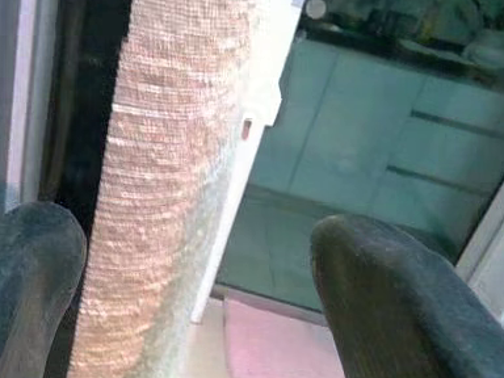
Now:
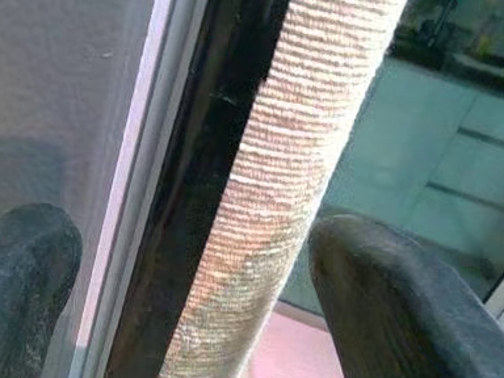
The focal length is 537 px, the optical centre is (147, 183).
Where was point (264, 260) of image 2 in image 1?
[157, 225]
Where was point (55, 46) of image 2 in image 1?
out of view
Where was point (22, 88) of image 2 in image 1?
out of view
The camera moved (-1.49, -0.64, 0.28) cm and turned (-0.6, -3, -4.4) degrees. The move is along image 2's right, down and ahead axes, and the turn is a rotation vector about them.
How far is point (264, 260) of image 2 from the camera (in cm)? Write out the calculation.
In image 1: (157, 225)
Lens distortion: small
With the camera's turn undone = (157, 225) rotated by (0.6, 3, 4.4) degrees = (182, 221)
Disparity in x = 182 - 264 = -82 px
Pixels from centre = 182 - 147 = 35 px
Depth = (focal length × move right - pixels from centre × move ahead) / disparity = (537 × (-1.49) - 35 × 0.28) / (-82) = (-800.13 - 9.8) / (-82) = -809.93 / (-82) = 9.9 cm
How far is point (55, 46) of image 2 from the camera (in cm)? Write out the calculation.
In image 1: out of view, so can't triangulate
Estimated depth ≈ 9.9 cm
